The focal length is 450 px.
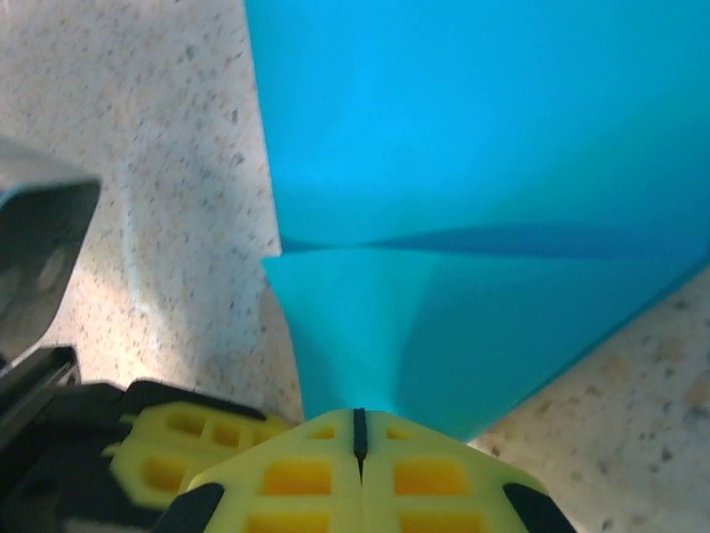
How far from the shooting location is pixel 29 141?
0.873 ft

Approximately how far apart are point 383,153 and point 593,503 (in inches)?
3.08

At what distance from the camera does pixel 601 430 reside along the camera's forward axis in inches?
3.02

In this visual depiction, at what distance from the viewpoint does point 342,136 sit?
0.102 meters

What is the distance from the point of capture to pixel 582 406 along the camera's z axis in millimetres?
78

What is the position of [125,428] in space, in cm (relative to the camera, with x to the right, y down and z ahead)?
(-5.5, 3.9, 10.7)

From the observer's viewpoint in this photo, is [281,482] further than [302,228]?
No

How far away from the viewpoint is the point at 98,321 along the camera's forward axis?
245mm

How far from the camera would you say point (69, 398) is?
112mm

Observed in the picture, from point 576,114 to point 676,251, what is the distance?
0.082 feet

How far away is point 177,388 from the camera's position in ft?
0.426

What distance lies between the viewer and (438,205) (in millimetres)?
89

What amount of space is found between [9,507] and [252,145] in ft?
0.317

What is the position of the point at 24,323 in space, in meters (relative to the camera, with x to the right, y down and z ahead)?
(-0.075, 0.013, 0.100)

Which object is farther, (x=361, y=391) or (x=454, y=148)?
(x=361, y=391)

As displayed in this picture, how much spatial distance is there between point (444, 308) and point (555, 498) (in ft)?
0.137

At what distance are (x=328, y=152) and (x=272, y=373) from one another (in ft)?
0.237

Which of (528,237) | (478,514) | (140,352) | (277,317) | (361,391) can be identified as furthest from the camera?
(140,352)

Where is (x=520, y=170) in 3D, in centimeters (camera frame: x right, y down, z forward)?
(2.8, -1.6, 7.7)

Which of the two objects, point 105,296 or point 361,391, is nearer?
point 361,391

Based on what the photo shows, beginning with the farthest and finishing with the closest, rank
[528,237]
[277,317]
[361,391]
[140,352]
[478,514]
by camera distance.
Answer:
[140,352] > [277,317] > [361,391] > [528,237] > [478,514]

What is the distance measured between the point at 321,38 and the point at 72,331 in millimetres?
267

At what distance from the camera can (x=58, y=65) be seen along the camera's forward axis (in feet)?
0.692
